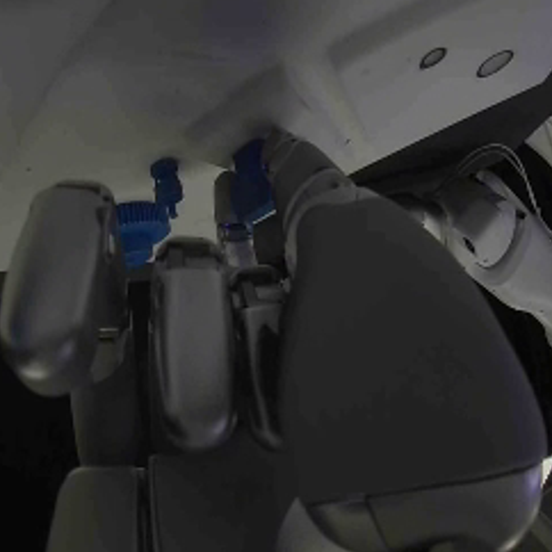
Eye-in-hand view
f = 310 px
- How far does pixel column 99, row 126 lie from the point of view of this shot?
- About 9.5 centimeters.
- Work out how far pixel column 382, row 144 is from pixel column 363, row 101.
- Straight line: 8.2 centimeters.
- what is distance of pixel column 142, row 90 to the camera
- 8.9 centimeters or so.
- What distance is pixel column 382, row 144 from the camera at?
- It's roughly 20.2 centimeters from the lens.
